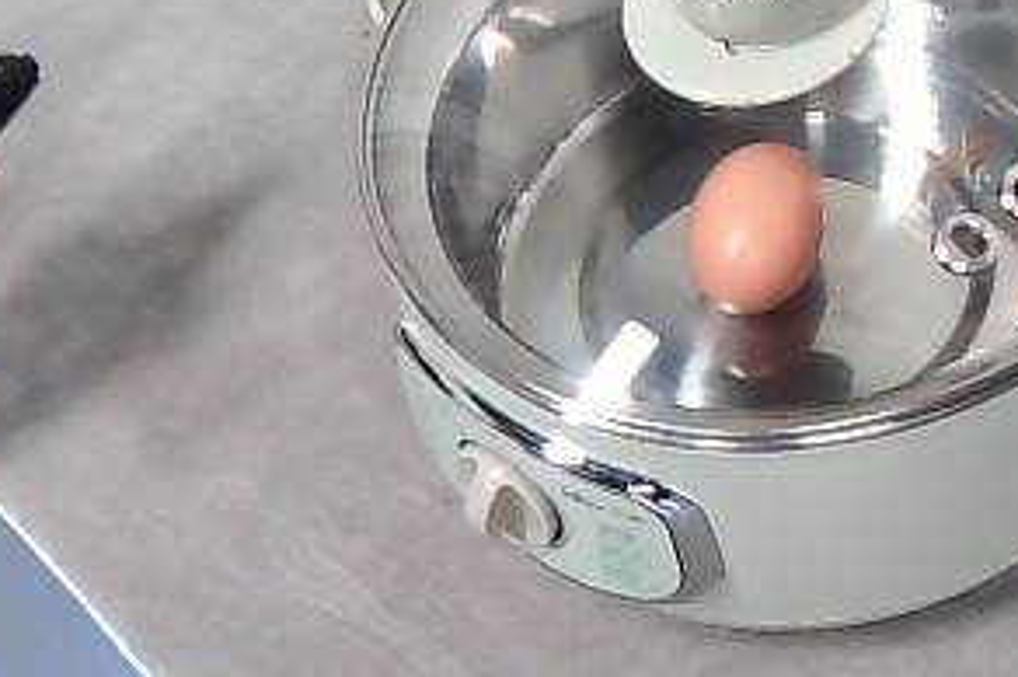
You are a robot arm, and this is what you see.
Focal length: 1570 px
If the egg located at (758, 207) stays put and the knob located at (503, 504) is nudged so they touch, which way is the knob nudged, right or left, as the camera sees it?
right

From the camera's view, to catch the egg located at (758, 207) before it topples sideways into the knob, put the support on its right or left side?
left

